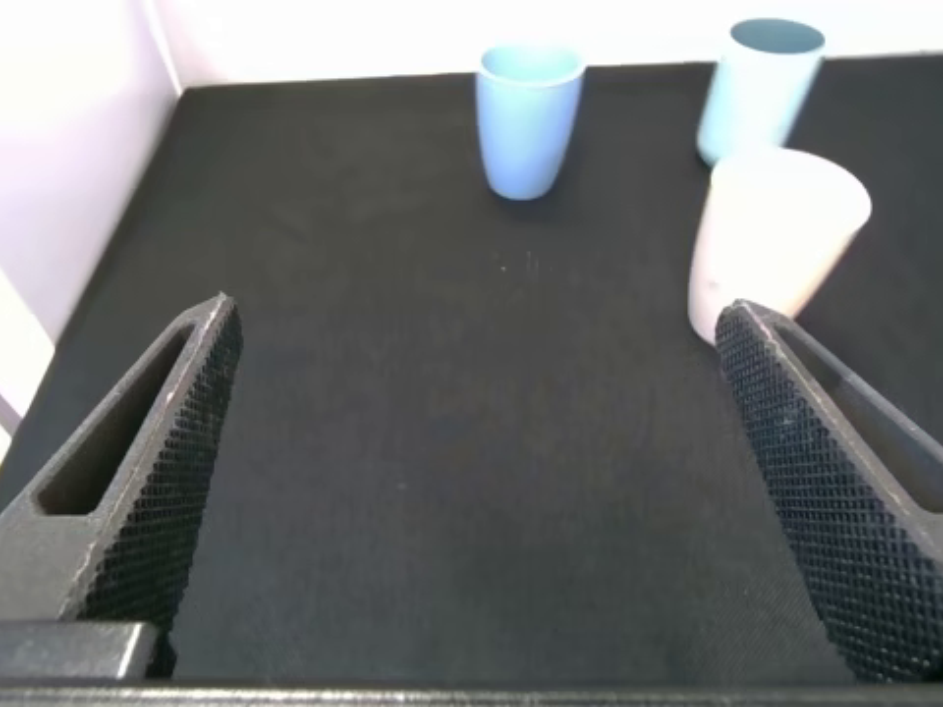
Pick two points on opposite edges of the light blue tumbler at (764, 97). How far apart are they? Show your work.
Physical size: about 6.5 cm
Opposite edges: (714, 77), (798, 111)
Size in pixels = sqrt((798 - 714)^2 + (111 - 77)^2) = 91 px
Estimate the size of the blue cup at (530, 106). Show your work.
Physical size: about 11.3 cm
Opposite edges: (530, 46), (530, 199)
Size in pixels = 199 - 46 = 153 px
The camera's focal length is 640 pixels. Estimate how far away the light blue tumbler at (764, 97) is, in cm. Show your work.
Distance from the camera = focal length * physical size / size in pixels = 640 * 6.5 / 91 = 45.7 cm
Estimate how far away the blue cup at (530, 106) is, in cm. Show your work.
Distance from the camera = focal length * physical size / size in pixels = 640 * 11.3 / 153 = 47.3 cm
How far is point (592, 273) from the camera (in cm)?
44.8
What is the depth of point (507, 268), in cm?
45.8
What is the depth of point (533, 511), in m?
0.331
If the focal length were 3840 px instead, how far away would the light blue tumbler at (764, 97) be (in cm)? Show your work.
Distance from the camera = focal length * physical size / size in pixels = 3840 * 6.5 / 91 = 274.3 cm
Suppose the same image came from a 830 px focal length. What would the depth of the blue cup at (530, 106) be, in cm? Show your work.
Distance from the camera = focal length * physical size / size in pixels = 830 * 11.3 / 153 = 61.3 cm
